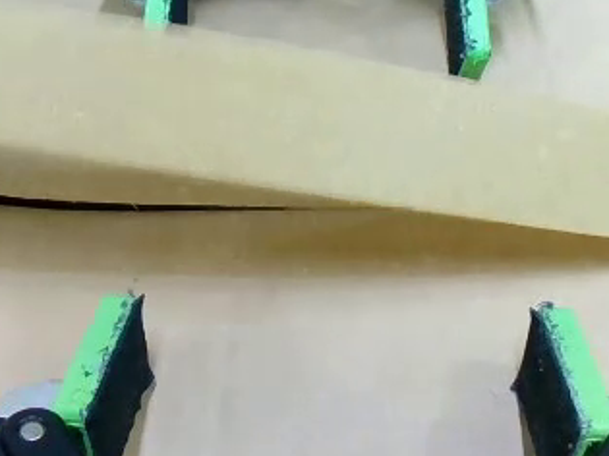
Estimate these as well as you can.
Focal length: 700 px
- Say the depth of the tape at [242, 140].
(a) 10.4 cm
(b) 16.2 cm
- (b)
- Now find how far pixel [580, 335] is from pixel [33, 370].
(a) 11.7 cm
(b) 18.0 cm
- (a)
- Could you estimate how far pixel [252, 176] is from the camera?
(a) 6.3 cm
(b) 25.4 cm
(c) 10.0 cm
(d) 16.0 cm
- (d)
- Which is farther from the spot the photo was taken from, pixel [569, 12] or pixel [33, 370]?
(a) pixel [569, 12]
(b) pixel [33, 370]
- (a)
